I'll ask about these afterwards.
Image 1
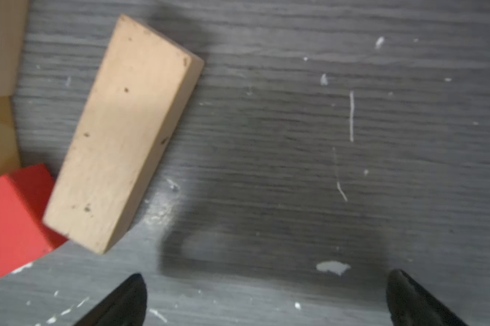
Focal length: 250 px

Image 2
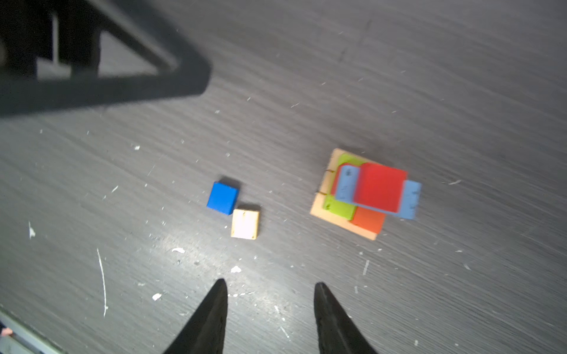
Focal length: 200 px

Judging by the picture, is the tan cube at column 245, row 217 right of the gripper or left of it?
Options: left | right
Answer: left
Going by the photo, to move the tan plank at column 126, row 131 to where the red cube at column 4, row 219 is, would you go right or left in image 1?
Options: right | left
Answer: left
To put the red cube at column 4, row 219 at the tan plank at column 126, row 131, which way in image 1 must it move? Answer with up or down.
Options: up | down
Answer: up
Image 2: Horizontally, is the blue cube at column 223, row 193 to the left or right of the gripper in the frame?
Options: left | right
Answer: left
